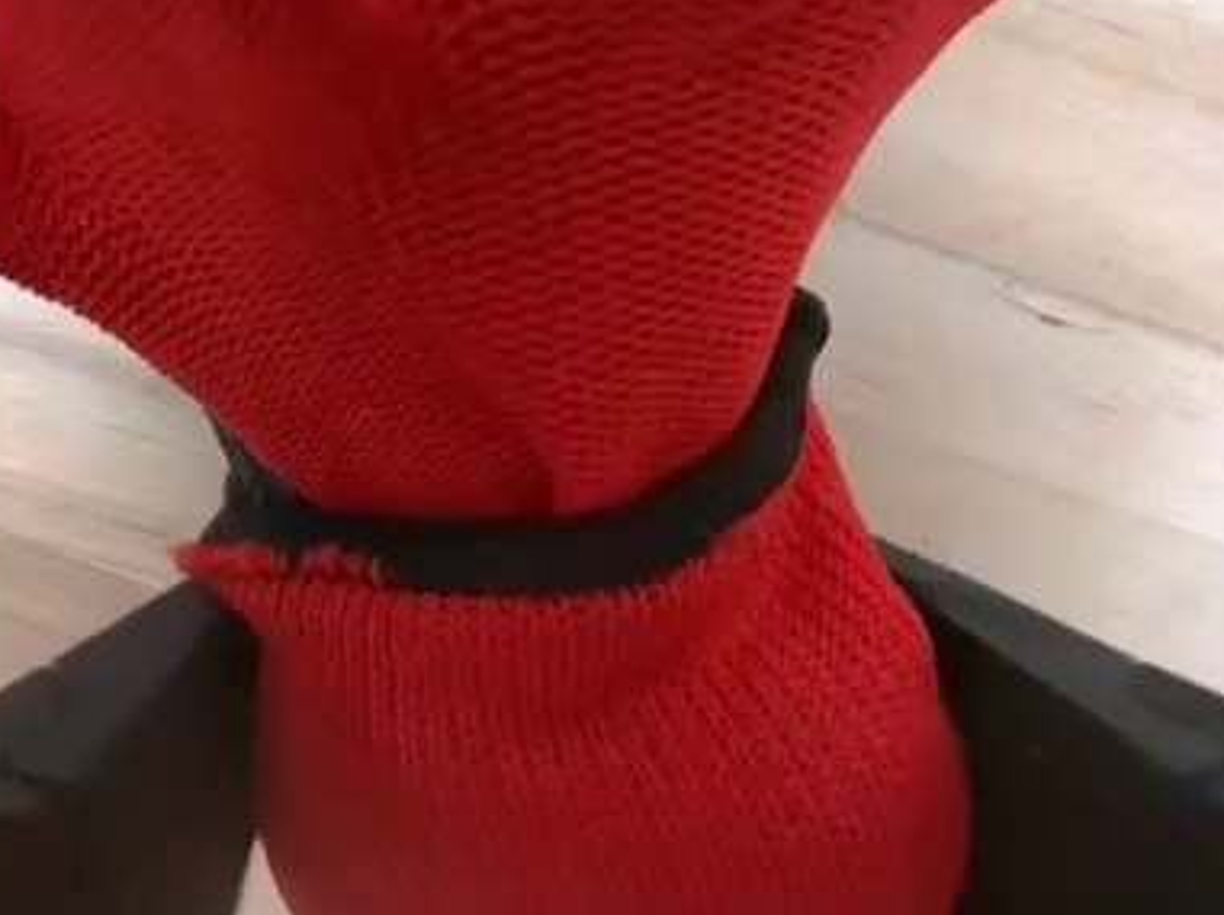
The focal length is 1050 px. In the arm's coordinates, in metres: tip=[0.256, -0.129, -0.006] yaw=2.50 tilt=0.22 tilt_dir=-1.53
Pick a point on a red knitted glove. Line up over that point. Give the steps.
Red knitted glove: pixel (477, 296)
Spot straight below the gripper: (566, 576)
Gap right in the image ≈ -0.005 m
Gap up in the image ≈ 0.033 m
Image right, in the arm's axes = (cos(yaw), sin(yaw)) = (cos(2.50), sin(2.50)) = (-0.801, 0.598)
Image up, in the arm's axes = (-sin(yaw), cos(yaw)) = (-0.598, -0.801)
Move = gap right × image right + gap up × image up = -0.005 × (-0.801, 0.598) + 0.033 × (-0.598, -0.801) = (-0.016, -0.029) m
Target = tip + move = (0.256, -0.129) + (-0.016, -0.029) = (0.240, -0.158) m
Length of the move = √((-0.016)² + (-0.029)²) = 0.033 m
Lined up before the move (within 0.02 m)? 0.033 ≥ 0.02, so no
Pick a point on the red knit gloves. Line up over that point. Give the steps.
Red knit gloves: pixel (409, 232)
Spot straight below the gripper: (566, 576)
Gap right in the image ≈ -0.009 m
Gap up in the image ≈ 0.037 m
Image right, in the arm's axes = (cos(yaw), sin(yaw)) = (cos(2.50), sin(2.50)) = (-0.801, 0.598)
Image up, in the arm's axes = (-sin(yaw), cos(yaw)) = (-0.598, -0.801)
Move = gap right × image right + gap up × image up = -0.009 × (-0.801, 0.598) + 0.037 × (-0.598, -0.801) = (-0.015, -0.035) m
Target = tip + move = (0.256, -0.129) + (-0.015, -0.035) = (0.241, -0.164) m
Length of the move = √((-0.015)² + (-0.035)²) = 0.038 m
Lined up before the move (within 0.02 m)? 0.038 ≥ 0.02, so no
